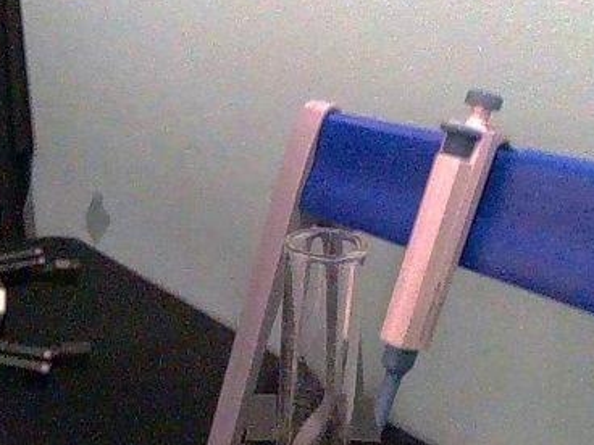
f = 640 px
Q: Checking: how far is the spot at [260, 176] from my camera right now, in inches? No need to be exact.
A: Maybe 25 inches.
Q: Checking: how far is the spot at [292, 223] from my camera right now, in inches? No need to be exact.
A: Maybe 16 inches.
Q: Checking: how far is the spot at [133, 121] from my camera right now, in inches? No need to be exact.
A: Maybe 31 inches.
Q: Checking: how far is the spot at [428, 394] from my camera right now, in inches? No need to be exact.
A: Maybe 21 inches.
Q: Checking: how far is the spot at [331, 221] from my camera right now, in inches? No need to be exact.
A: Maybe 16 inches.
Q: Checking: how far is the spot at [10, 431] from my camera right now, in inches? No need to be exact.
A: Maybe 19 inches.
